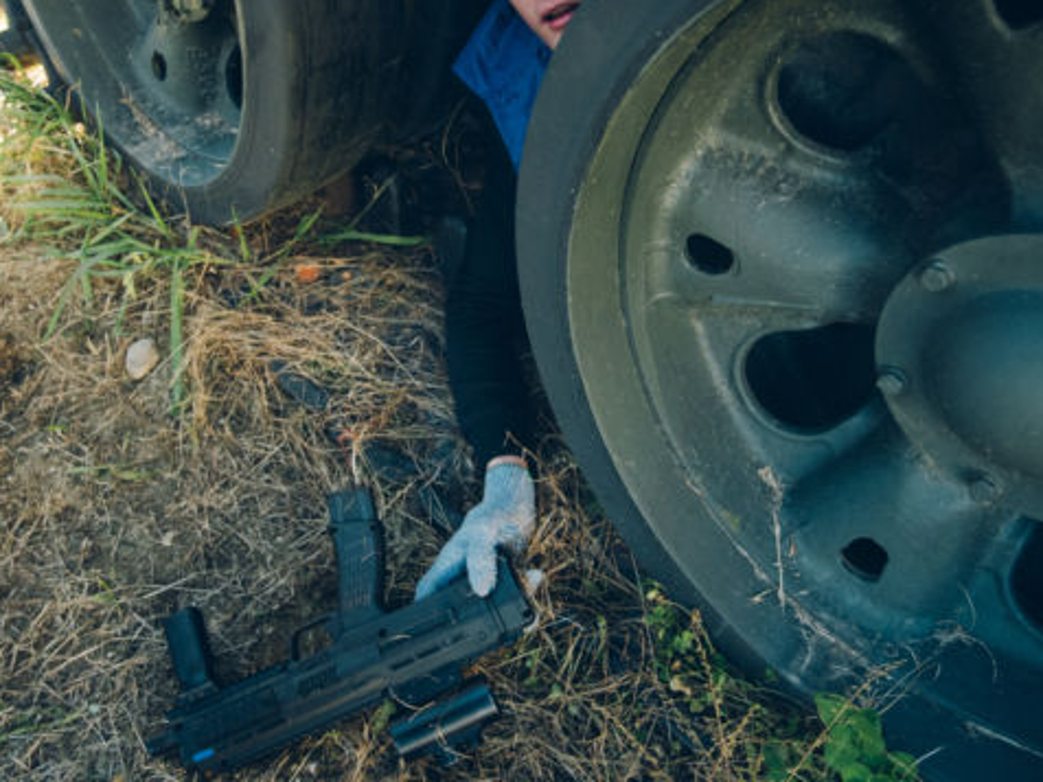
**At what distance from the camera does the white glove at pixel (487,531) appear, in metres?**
approximately 1.137 metres

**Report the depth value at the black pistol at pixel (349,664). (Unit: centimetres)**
approximately 106.5 centimetres

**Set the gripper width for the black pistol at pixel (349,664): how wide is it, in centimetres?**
approximately 27.6 centimetres

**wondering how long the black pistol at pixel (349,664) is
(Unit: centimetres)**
approximately 41.5 centimetres

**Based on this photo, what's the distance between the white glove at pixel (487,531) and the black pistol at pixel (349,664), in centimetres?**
approximately 20.2 centimetres

